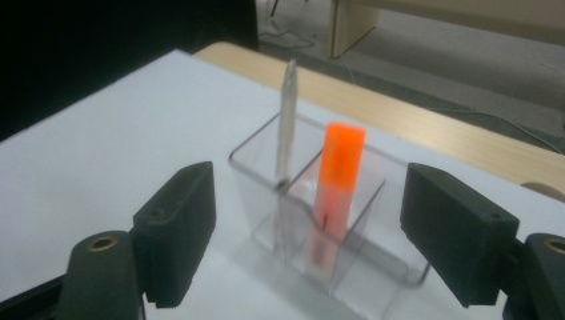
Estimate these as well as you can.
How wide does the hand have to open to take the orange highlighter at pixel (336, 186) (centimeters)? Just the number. 2.3
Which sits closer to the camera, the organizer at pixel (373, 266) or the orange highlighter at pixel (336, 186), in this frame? organizer
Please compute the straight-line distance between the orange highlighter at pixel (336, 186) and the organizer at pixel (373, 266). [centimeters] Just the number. 5.6
